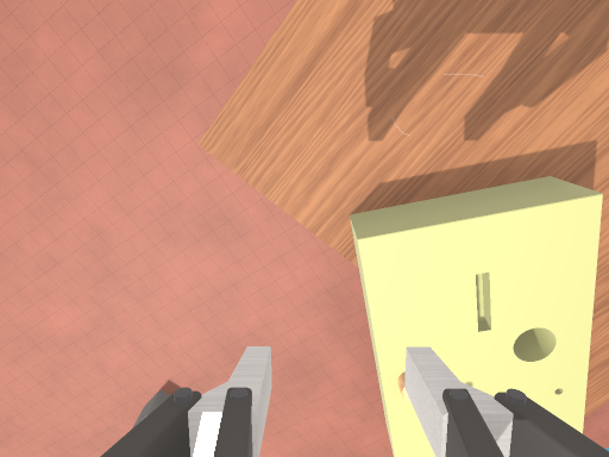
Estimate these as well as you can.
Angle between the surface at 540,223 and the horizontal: 0°
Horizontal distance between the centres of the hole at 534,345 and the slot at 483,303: 2.0 in
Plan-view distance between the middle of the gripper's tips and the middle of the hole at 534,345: 5.9 in
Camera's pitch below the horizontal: 70°
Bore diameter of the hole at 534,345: 1.1 in
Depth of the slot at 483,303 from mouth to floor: 0.4 in
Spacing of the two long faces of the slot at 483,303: 0.3 in
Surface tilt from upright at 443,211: 0°
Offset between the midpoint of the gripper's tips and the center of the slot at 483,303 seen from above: 4.1 in
